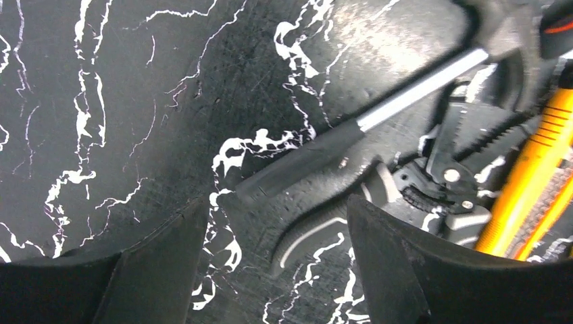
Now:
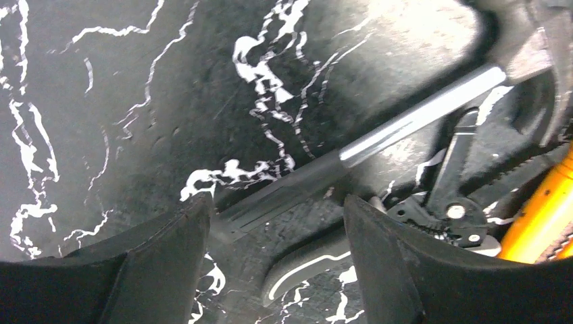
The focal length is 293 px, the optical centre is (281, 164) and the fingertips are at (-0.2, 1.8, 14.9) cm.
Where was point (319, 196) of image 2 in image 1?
[334, 164]
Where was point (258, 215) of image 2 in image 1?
[279, 184]
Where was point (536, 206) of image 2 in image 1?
[518, 175]
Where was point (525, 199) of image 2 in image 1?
[508, 167]
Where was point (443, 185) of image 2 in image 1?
[440, 150]
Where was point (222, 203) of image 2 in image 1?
[249, 170]
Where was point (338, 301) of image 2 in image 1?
[346, 279]
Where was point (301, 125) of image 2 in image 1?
[323, 98]
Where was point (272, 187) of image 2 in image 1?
[293, 156]
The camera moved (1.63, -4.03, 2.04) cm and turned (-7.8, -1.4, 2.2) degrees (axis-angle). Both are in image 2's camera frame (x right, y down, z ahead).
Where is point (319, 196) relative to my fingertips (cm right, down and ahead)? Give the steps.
Same point in image 1: (334, 164)
Lens distortion: small
With the camera's turn undone = (334, 164) rotated by (7.8, 1.4, -2.2) degrees = (341, 122)
Parallax in y = 122 − 196 = -74 px
Pixels from centre = 122 − 164 = -42 px
Depth = (focal length × move down − pixels from centre × move ahead) / parallax = (293 × (-4.03) − (-42) × 2.04) / (-74) = (-1180.79 − (-85.68)) / (-74) = -1095.11 / (-74) = 14.8 cm
Right of the camera = (x − centre x) × depth / focal length = (319 − 281) × 14.8 / 293 = 1.9 cm
Down from the camera = (y − centre y) × depth / focal length = (196 − 164) × 14.8 / 293 = 1.6 cm
Offset = (right, down, depth) − fingertips = (1.9, 1.6, 14.8) − (-0.2, 1.8, 14.9) = (2.1, -0.2, -0.1) cm
Would the fingertips close on that exact spot? maybe
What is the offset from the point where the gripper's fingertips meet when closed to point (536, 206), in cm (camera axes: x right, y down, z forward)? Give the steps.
Same point in image 1: (518, 175)
Lens distortion: small
With the camera's turn undone = (518, 175) rotated by (7.8, 1.4, -2.2) degrees = (531, 125)
Parallax in y = 125 − 206 = -81 px
Pixels from centre = 125 − 164 = -39 px
Depth = (focal length × move down − pixels from centre × move ahead) / parallax = (293 × (-4.03) − (-39) × 2.04) / (-81) = (-1180.79 − (-79.56)) / (-81) = -1101.23 / (-81) = 13.6 cm
Right of the camera ≈ 12.1 cm
Down from the camera ≈ 2.0 cm
Offset = (right, down, depth) − fingertips = (12.1, 2.0, 13.6) − (-0.2, 1.8, 14.9) = (12.3, 0.2, -1.3) cm
Would the fingertips close on that exact spot? no
